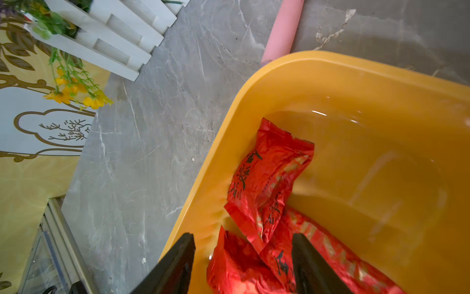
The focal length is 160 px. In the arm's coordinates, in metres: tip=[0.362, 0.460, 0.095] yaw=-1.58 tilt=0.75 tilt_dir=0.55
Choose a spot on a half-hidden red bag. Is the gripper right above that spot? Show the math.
Half-hidden red bag: pixel (361, 277)
Where the gripper would land: (265, 222)
Gap right in the image: about 0.063 m
Gap up in the image: about -0.023 m
Image right, in the arm's axes = (cos(yaw), sin(yaw)) = (cos(-1.58), sin(-1.58)) = (-0.009, -1.000)
Image up, in the arm's axes = (-sin(yaw), cos(yaw)) = (1.000, -0.009)
Move = gap right * image right + gap up * image up = 0.063 * (-0.009, -1.000) + (-0.023) * (1.000, -0.009) = (-0.024, -0.063) m
New position = tip + move = (0.362, 0.460) + (-0.024, -0.063) = (0.338, 0.397) m
Length of the move = sqrt((-0.024)^2 + (-0.063)^2) = 0.067 m
Lined up (within 0.02 m)? 0.067 >= 0.02, so no
